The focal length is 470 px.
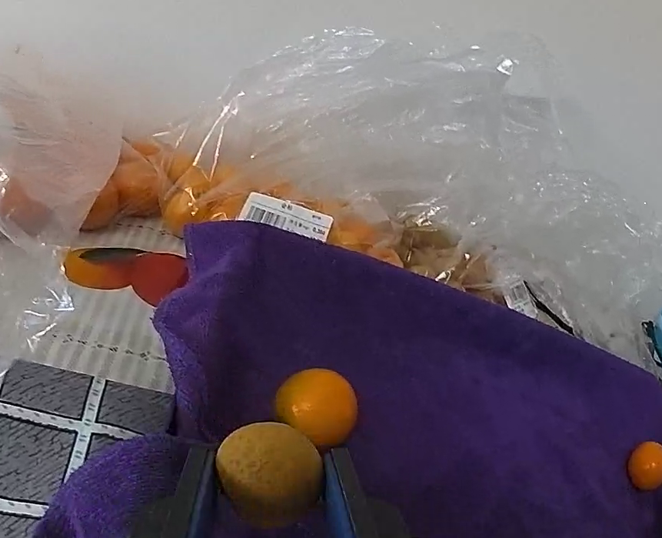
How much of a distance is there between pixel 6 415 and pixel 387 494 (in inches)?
6.20

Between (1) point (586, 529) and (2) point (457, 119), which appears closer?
(1) point (586, 529)

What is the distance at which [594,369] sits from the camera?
0.290m

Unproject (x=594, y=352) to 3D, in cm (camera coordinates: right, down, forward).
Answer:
(18.7, 5.0, 29.2)

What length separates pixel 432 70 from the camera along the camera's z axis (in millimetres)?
289

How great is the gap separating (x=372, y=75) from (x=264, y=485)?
28.1cm

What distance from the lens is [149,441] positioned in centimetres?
12.6

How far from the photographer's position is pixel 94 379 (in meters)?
0.175

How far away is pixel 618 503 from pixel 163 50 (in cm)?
43.7

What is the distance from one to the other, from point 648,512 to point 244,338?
269mm

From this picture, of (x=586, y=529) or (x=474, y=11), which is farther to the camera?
(x=474, y=11)

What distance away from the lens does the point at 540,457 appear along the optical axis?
0.752 feet

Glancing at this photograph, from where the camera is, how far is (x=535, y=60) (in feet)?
1.171

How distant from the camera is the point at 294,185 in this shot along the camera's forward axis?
1.038 feet

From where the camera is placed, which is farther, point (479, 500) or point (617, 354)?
point (617, 354)

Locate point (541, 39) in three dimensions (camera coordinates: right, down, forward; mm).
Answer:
(186, -203, 348)

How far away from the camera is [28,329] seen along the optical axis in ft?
0.512

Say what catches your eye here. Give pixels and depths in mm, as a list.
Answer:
- dull yellow-brown fruit (269,473): 101 mm
